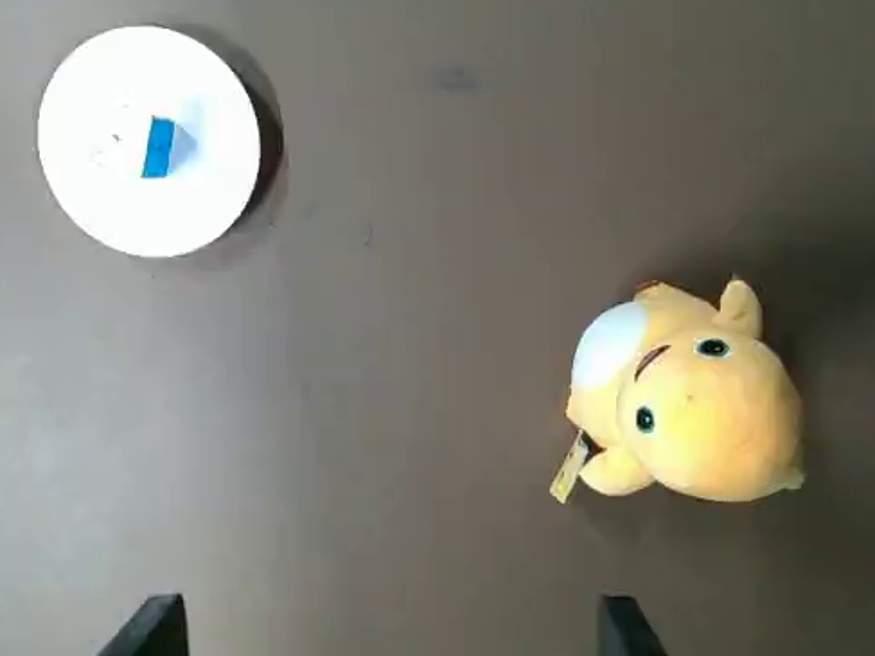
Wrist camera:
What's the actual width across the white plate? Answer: I'd estimate 7.4 inches.
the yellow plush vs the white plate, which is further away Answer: The white plate is further.
